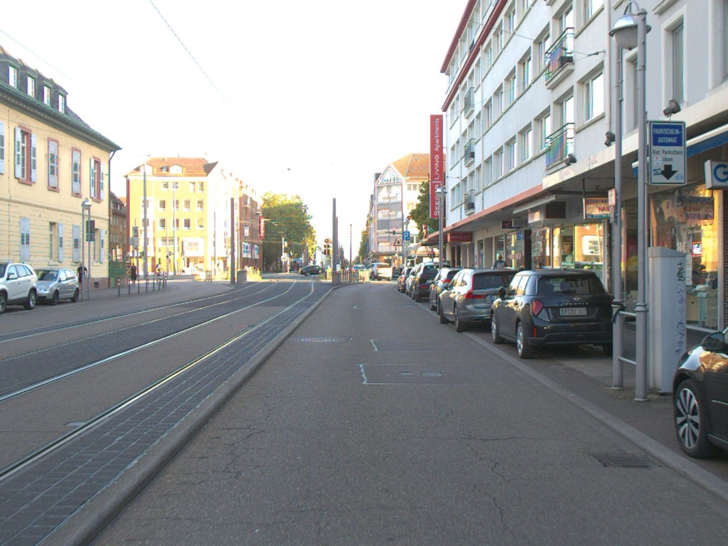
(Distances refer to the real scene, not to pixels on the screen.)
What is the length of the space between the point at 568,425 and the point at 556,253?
65.8 ft

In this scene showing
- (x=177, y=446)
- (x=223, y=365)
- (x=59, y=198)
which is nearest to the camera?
(x=177, y=446)

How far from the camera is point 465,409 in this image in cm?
863

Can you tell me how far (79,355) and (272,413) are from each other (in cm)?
575

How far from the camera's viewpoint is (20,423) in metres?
7.39

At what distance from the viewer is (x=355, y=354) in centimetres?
1377

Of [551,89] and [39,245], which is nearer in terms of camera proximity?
[551,89]

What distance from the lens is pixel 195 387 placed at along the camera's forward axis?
954 cm

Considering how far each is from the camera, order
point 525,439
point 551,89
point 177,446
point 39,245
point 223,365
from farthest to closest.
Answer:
point 39,245, point 551,89, point 223,365, point 525,439, point 177,446

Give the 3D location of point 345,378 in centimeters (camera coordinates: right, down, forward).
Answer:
(-26, 139, 1088)

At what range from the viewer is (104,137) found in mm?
49529

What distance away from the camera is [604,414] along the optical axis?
8.26 metres

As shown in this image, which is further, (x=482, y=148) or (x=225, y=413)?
(x=482, y=148)

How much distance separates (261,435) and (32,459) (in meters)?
1.99

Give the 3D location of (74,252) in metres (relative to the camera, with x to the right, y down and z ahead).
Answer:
(-16.59, -1.11, 45.27)

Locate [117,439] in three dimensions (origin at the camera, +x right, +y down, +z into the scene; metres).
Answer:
(-2.08, 1.33, 6.66)

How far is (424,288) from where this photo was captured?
33.2 m

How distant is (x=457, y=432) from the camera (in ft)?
24.5

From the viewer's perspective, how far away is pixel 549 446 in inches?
273

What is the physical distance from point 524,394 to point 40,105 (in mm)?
36126

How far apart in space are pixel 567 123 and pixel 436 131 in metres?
33.7

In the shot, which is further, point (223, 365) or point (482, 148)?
point (482, 148)

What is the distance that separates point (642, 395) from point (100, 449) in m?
5.91
